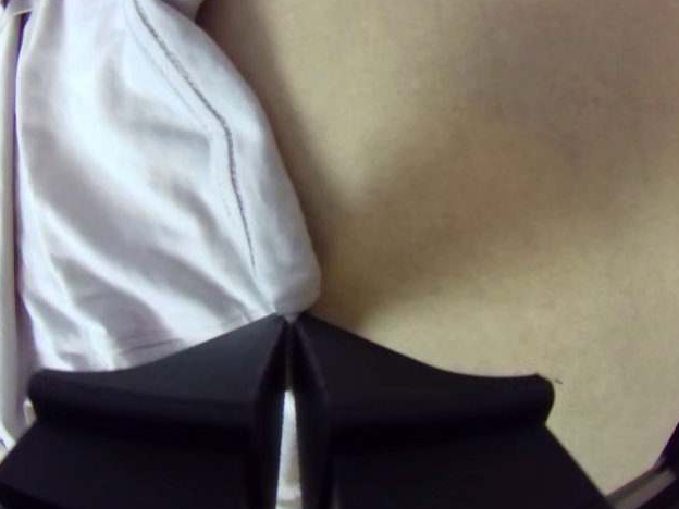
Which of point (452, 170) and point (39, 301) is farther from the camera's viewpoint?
point (39, 301)

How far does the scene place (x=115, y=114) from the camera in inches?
4.15

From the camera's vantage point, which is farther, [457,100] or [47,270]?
[47,270]

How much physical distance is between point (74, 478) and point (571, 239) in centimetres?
11.5

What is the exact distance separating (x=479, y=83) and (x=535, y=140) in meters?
0.022

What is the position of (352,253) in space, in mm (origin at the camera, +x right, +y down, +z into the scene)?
(4, 0, 106)

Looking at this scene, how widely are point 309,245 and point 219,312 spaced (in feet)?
0.127

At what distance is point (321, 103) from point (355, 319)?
0.063 m

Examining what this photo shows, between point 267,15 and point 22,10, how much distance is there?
15.2 centimetres

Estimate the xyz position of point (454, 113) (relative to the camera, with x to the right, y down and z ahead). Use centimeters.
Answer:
(3.1, -3.7, 9.1)

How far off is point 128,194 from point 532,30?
13.9cm

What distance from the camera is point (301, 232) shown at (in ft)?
0.335

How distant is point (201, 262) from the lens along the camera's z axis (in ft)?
0.370

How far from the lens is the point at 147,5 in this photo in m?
0.086

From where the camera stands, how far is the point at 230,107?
0.312ft

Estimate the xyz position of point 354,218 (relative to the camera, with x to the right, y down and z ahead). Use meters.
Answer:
(0.004, -0.010, 0.104)

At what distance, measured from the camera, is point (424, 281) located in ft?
0.338

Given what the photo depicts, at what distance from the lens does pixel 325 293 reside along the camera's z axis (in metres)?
0.109

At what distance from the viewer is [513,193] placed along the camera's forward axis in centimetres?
9.2

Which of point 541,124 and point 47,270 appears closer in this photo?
point 541,124

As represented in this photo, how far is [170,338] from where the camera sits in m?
0.125
